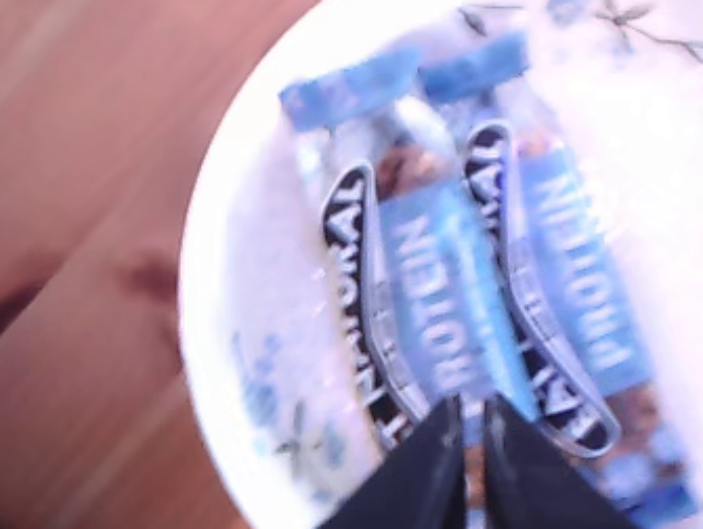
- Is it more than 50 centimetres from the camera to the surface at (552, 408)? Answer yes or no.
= No.
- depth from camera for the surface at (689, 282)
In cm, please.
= 26.8
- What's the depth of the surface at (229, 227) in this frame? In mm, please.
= 255
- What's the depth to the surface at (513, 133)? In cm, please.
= 25.3
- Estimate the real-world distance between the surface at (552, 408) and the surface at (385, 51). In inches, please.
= 4.3
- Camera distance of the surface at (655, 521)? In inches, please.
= 9.9
